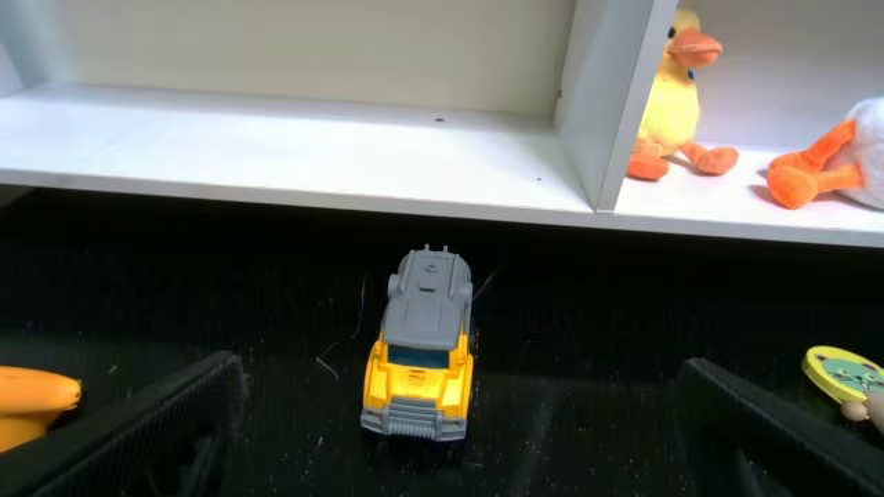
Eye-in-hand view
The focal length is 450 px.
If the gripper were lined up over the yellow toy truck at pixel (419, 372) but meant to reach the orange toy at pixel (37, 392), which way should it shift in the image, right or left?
Left.
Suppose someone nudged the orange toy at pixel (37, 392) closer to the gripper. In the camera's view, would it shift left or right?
Right.
